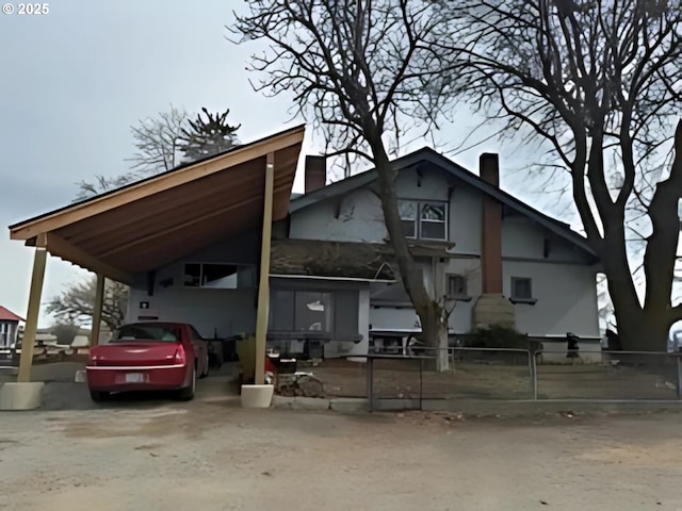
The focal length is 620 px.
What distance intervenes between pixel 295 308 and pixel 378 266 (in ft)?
8.99

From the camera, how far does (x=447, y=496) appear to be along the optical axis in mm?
5434

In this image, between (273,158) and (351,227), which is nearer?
(273,158)

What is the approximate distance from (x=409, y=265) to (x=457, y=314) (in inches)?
247

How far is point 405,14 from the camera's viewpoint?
15.9 meters

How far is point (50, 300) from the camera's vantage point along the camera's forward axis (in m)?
38.3

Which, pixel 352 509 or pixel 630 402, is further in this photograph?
pixel 630 402

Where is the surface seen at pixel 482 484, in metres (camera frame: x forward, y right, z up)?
(5.83, 1.32, -2.15)

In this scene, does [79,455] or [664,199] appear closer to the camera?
[79,455]

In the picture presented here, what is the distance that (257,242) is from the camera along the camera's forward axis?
63.8 ft

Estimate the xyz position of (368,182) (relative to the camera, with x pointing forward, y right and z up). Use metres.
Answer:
(20.98, 0.92, 2.46)

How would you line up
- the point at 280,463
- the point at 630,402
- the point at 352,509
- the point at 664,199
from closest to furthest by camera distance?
the point at 352,509, the point at 280,463, the point at 630,402, the point at 664,199

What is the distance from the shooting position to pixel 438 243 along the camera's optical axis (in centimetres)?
2056

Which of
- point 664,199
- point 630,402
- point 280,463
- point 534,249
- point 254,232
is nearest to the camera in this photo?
point 280,463

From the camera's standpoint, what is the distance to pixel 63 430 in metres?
8.37

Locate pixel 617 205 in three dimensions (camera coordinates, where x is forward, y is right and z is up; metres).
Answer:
(15.96, 7.09, 1.27)

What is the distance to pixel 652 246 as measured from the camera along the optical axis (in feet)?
49.6

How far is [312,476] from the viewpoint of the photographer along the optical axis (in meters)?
6.10

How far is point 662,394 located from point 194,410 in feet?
26.9

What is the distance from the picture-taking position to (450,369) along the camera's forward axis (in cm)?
1110

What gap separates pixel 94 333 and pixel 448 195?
501 inches

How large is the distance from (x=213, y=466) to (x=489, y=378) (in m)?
6.04

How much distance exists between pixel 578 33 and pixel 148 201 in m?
11.3
